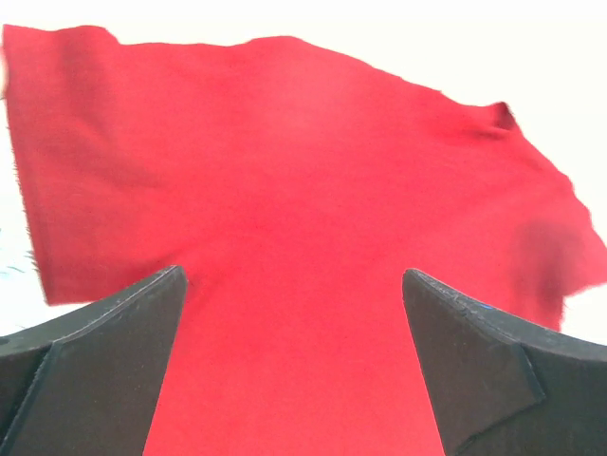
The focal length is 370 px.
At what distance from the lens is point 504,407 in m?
0.08

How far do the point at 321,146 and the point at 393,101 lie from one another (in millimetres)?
100

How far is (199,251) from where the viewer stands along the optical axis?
287 mm

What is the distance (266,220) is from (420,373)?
8.90 inches

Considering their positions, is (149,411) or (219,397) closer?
(149,411)

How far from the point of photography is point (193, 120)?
0.954 ft

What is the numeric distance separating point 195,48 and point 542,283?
1.535ft

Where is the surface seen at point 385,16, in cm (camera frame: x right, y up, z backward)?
(9.1, 21.9, -37.6)

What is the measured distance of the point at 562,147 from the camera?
1.613 feet

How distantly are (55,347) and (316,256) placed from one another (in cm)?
26.6

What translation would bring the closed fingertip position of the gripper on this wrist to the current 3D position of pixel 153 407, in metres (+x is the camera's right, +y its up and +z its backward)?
(-0.045, -0.039, 0.030)

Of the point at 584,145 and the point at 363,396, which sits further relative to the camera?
the point at 584,145

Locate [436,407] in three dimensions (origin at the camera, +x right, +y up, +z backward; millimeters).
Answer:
(44, -55, -115)

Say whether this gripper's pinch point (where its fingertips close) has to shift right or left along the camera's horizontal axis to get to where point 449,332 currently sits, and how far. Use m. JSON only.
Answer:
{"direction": "right", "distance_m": 0.045}

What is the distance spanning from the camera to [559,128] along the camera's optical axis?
48.9 centimetres

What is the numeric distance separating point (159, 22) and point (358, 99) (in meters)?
0.18

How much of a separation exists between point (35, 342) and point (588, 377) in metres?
0.10

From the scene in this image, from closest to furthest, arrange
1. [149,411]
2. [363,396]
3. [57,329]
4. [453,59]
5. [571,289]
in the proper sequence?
1. [57,329]
2. [149,411]
3. [363,396]
4. [453,59]
5. [571,289]

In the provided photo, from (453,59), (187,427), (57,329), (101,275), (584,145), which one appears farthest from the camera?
(584,145)

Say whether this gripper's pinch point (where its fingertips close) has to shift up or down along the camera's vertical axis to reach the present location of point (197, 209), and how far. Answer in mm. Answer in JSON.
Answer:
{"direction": "up", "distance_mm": 35}

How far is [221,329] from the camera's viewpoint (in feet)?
0.96

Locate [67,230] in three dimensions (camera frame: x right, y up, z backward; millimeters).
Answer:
(-156, 1, -253)

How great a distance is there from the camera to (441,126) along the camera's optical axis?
1.313 feet

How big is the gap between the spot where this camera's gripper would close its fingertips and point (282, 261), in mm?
167

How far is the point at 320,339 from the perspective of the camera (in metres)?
0.33

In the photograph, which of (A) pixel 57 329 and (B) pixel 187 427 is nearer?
(A) pixel 57 329

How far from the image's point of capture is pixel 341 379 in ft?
1.11
